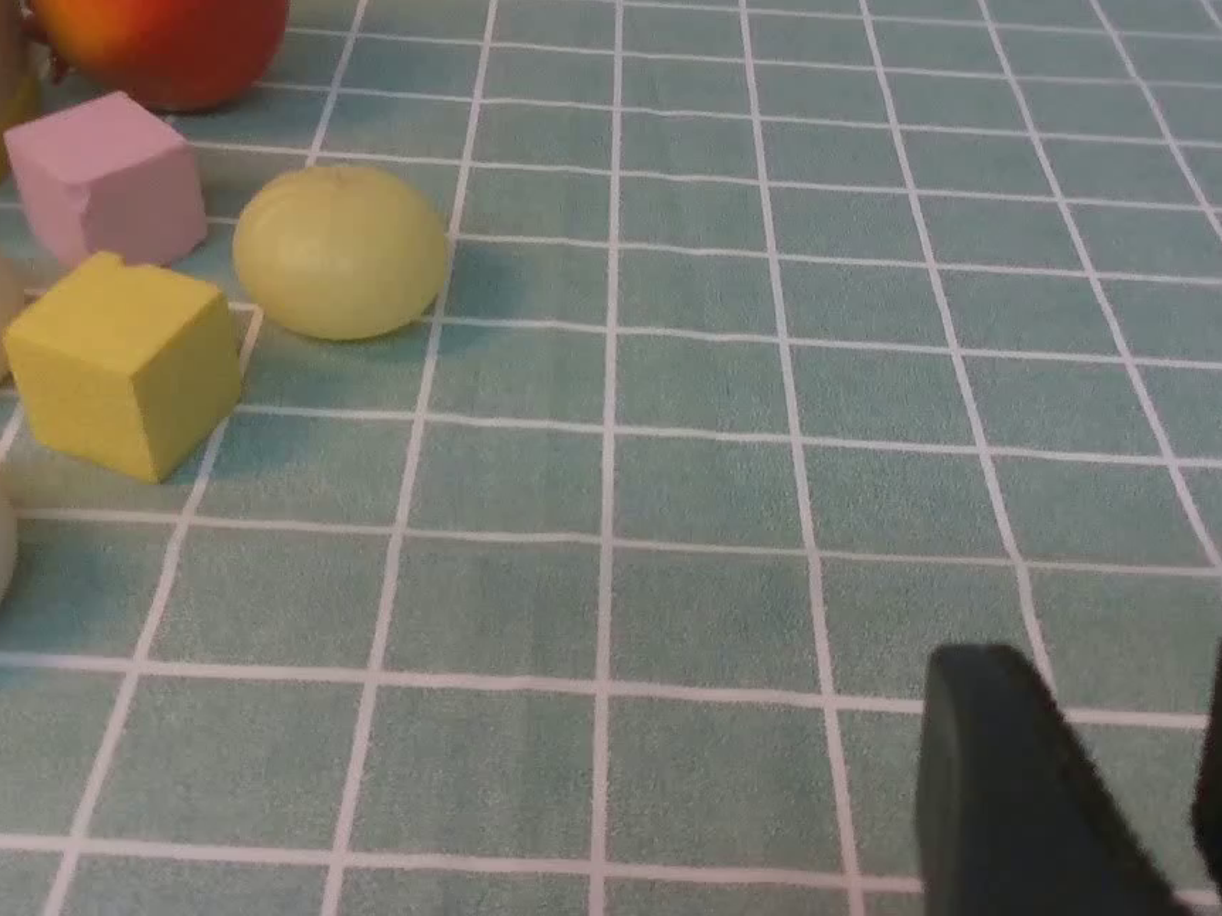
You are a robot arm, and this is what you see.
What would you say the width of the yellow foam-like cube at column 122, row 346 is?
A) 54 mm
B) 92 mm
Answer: A
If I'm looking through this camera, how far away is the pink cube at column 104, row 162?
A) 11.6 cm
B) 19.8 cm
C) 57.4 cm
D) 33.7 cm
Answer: D
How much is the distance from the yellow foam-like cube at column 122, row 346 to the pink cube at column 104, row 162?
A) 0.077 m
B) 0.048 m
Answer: A
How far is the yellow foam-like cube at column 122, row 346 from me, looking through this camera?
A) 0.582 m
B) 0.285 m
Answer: B
